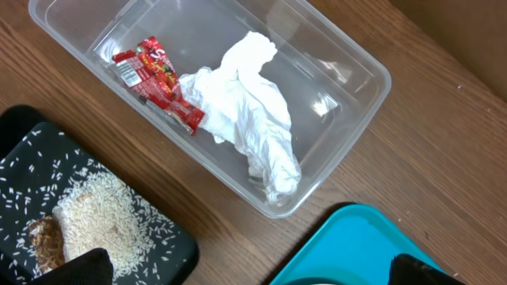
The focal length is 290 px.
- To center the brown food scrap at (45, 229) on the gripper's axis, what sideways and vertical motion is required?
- Left 9.2 in / down 5.5 in.
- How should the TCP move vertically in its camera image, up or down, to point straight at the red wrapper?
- Up.
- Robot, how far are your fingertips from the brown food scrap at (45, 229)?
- 13.1 in.
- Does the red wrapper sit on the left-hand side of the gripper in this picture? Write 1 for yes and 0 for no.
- 1
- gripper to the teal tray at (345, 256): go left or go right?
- Right.
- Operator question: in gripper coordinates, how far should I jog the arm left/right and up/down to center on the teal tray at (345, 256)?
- Right 4.7 in / down 7.8 in.
